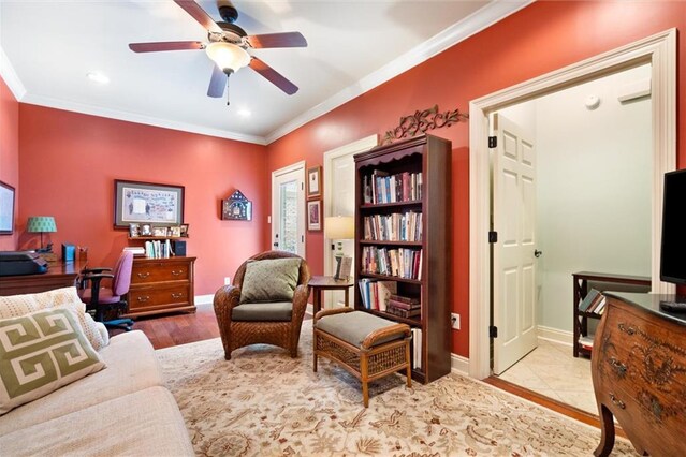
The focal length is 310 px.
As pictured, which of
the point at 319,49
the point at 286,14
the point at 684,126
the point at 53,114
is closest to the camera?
the point at 684,126

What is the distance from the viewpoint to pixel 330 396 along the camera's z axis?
2031 millimetres

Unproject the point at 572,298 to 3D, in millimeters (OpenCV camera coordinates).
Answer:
(2186, 669, 2951)

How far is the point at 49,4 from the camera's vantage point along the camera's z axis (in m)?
2.17

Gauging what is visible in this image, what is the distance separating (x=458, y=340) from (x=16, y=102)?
5.22m

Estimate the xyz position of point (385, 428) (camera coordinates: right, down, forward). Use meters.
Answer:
(0.23, 1.10, 1.70)

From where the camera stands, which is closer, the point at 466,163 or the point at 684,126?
the point at 684,126

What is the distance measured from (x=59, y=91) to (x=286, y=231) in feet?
10.4

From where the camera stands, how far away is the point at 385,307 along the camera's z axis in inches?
102

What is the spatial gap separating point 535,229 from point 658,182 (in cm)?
140

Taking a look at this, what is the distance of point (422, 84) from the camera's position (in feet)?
8.85

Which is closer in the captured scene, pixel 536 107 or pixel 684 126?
pixel 684 126

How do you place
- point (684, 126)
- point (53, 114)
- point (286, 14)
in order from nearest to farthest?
point (684, 126) → point (286, 14) → point (53, 114)

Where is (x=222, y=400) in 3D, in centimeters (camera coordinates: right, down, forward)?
(-77, 111, 198)

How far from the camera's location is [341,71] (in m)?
3.09

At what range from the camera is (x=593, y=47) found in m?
1.77

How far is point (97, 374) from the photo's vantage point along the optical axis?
1.36m

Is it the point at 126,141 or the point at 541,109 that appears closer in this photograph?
the point at 541,109

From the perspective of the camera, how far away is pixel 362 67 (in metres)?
3.00

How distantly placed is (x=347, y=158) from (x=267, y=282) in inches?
66.2

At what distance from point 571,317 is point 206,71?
4291 mm

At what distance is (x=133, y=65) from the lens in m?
2.99

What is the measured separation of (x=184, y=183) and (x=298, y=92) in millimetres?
2333
